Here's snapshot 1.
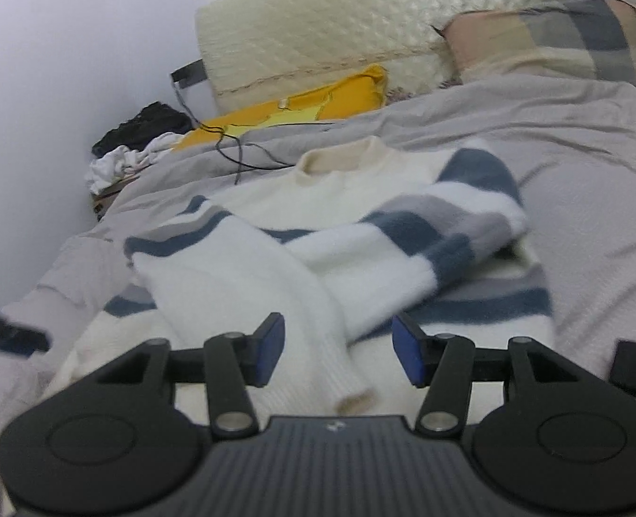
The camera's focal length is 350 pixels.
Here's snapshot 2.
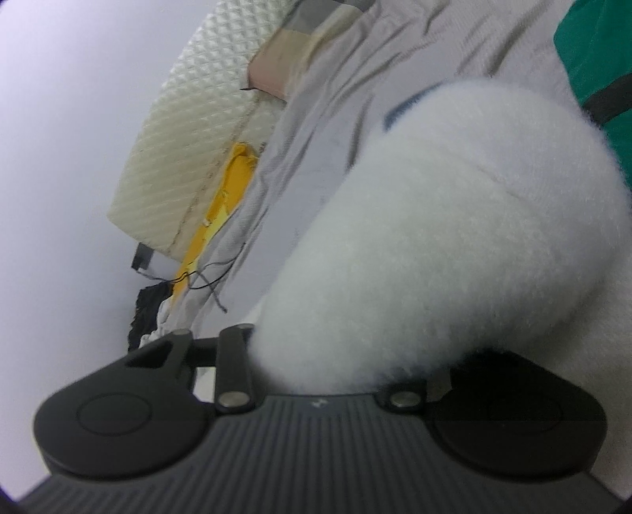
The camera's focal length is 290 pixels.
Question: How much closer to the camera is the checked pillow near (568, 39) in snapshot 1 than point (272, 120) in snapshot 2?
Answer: 40.4 centimeters

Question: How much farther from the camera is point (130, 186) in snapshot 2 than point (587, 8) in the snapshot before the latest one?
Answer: 47.5 centimeters

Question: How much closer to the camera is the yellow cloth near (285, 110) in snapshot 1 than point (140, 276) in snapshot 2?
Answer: 41.8 centimeters

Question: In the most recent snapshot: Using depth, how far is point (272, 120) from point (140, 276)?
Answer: 106.7 centimeters

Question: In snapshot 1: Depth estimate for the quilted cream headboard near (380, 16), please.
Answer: 88.5 centimeters

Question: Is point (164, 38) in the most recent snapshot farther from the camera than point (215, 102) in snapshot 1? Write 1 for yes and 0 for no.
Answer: 0

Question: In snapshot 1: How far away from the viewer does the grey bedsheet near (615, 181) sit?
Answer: 33.0 centimeters

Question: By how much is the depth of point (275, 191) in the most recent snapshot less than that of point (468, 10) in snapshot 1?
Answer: 13.0 centimeters

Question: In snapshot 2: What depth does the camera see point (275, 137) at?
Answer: 70.3 centimeters

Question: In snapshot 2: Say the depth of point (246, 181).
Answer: 83.7 centimeters

